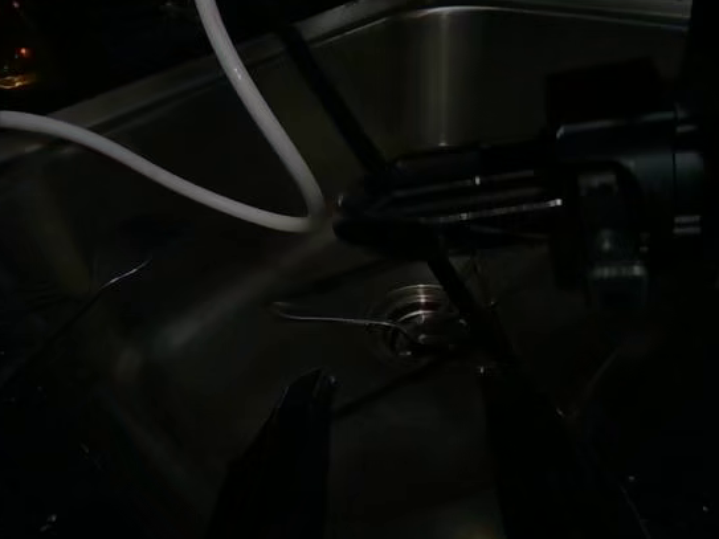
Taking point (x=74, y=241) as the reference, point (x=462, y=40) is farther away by 20.0 cm.
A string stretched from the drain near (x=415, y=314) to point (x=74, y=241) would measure 28.4 cm.
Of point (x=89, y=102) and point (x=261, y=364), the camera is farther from point (x=261, y=364).
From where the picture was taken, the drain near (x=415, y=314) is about 49.8 cm away.
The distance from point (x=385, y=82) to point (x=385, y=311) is 23.3 cm.
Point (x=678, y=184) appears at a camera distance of 13.5 cm.
